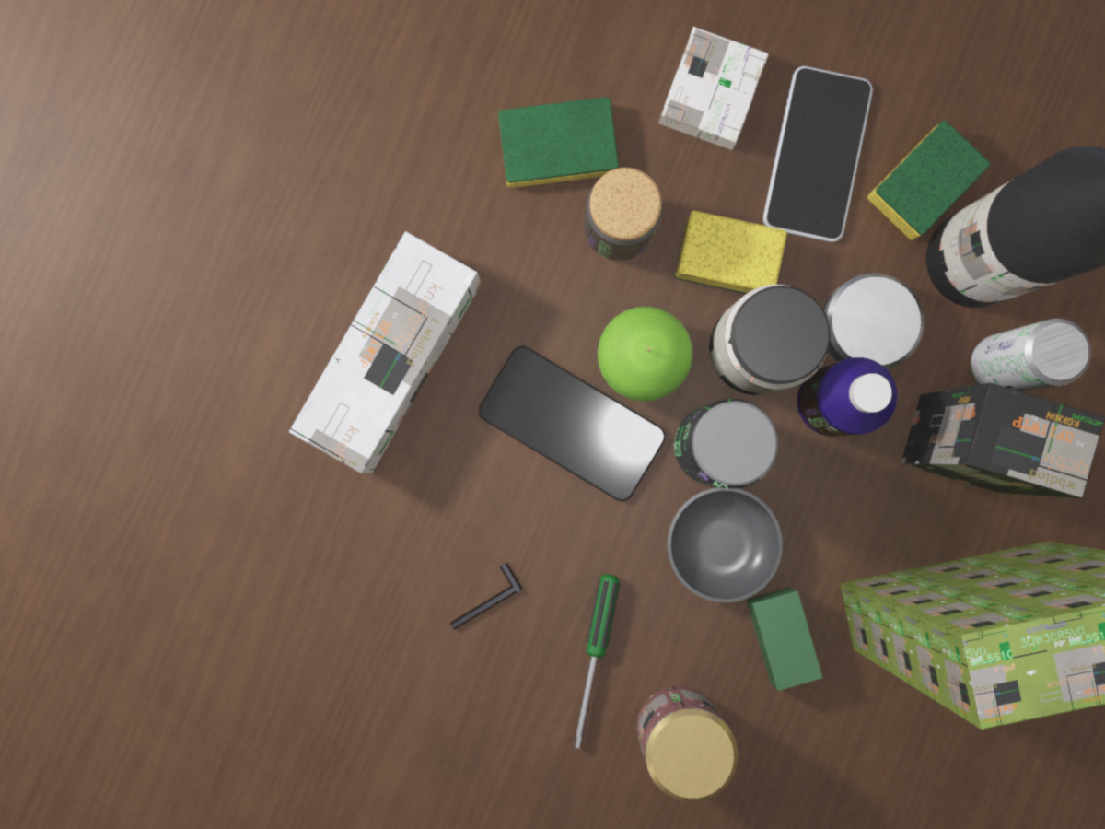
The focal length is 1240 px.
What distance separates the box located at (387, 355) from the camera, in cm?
~104.4 cm
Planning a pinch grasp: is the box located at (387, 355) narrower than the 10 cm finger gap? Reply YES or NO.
YES
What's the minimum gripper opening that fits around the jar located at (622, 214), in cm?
~6.0 cm
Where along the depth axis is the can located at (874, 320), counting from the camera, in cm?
~108.0 cm
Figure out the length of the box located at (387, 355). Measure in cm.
~19.4 cm
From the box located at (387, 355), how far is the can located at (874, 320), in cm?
~42.2 cm
